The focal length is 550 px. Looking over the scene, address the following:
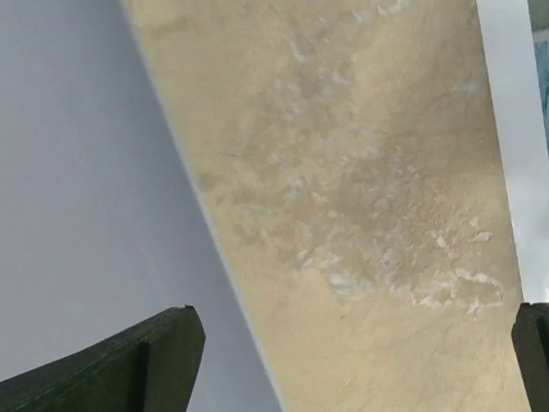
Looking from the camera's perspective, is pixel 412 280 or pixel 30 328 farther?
pixel 30 328

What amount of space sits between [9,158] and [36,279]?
0.05m

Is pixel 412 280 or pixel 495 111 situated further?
pixel 412 280

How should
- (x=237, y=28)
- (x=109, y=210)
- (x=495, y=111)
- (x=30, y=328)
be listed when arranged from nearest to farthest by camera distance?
(x=495, y=111) → (x=237, y=28) → (x=30, y=328) → (x=109, y=210)

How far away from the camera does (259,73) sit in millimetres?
214

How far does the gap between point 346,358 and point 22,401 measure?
0.16 m

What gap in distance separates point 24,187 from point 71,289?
4.5cm

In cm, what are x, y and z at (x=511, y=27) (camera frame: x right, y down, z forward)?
(6.9, -5.3, 15.2)

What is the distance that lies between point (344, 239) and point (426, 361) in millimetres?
58

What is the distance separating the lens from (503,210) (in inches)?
6.73

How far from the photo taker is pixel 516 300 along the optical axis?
7.01 inches

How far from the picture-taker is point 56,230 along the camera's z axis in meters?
0.25

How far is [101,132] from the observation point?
0.27m

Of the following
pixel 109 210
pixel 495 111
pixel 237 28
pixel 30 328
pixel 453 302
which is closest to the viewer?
pixel 495 111

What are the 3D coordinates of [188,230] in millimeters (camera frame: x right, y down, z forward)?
(-38, 12, 267)

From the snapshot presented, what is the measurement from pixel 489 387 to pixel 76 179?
19.4 cm

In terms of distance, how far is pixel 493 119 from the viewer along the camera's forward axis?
0.16m

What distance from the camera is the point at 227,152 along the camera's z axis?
23.6 cm

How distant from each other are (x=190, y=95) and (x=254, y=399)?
15.0 cm

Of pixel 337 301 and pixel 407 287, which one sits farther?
pixel 337 301

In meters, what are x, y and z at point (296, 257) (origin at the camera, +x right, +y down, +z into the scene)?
(0.010, 0.022, 0.231)

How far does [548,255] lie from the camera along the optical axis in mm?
165

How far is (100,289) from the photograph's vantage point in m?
0.26
